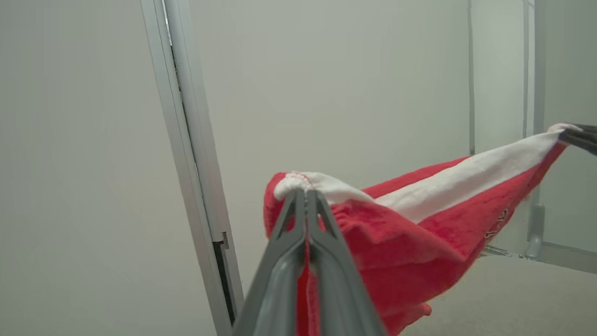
Q: I'm trying to figure out how much farther back the spot at x=177, y=180 is than the spot at x=23, y=144. Any idea in centimetres?
A: Roughly 11.9 cm
Q: Under 20 cm from the camera, the metal frame post at x=182, y=135? (yes/no)
A: No
Q: Work out how far the spot at x=156, y=186 is from the camera's viewpoint. Use centimetres.
A: Roughly 43.0 cm
Q: At what distance from the camera does the spot at x=200, y=52 appear in centimetres?
A: Roughly 44.7 cm
